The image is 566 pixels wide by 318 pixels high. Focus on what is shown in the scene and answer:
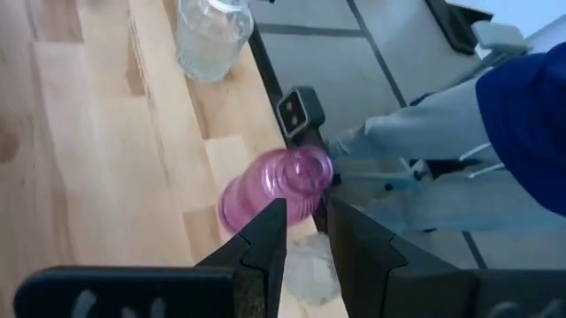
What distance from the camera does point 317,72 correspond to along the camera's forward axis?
1720mm

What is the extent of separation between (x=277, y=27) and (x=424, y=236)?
57.78 inches

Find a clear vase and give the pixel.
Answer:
(210, 38)

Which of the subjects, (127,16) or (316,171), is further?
(127,16)

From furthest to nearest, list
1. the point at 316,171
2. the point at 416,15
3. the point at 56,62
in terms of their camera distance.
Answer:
1. the point at 416,15
2. the point at 56,62
3. the point at 316,171

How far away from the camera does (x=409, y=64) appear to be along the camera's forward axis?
2.214 metres

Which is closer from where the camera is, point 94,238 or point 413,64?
point 94,238

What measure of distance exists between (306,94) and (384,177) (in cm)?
124.6

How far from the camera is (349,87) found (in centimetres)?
179.6

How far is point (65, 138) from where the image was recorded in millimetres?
245

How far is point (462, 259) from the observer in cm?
162.5

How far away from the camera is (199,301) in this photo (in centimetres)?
3.5

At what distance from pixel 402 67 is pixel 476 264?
4.670ft

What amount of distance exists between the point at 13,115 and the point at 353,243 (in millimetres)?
297

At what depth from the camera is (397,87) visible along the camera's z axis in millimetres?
2022

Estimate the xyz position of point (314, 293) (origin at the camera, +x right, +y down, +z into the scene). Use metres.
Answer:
(0.024, 0.110, 0.238)

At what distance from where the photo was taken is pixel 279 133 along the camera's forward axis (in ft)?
1.136

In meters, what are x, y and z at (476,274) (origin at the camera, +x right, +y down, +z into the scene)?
(0.024, 0.014, 0.036)
